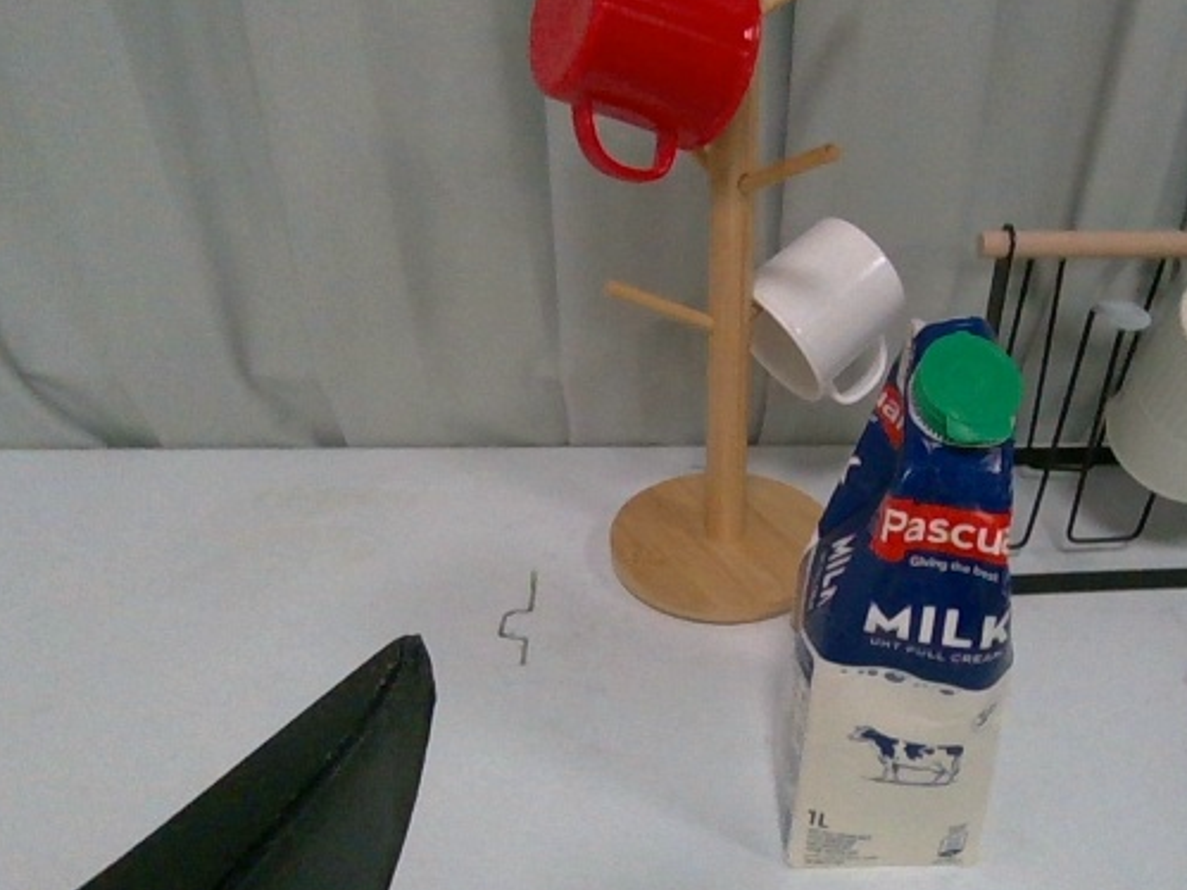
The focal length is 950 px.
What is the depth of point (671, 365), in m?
0.572
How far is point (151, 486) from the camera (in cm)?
57.5
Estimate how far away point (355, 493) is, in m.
0.572
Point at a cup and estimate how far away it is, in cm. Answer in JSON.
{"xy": [645, 29], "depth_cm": 34.3}
